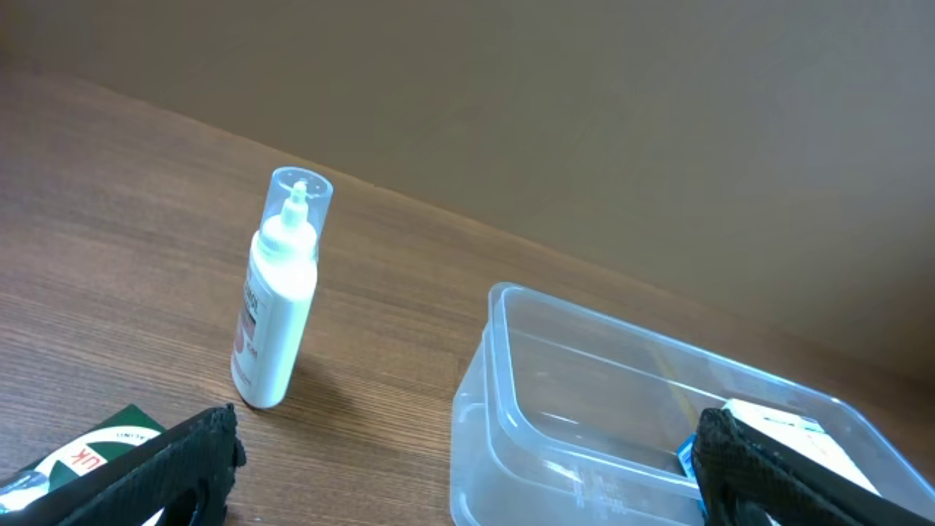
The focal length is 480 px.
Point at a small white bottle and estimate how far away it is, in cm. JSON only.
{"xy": [275, 313], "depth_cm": 24.1}
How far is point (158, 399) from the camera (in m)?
0.260
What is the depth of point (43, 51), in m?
0.513
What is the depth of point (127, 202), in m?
0.386
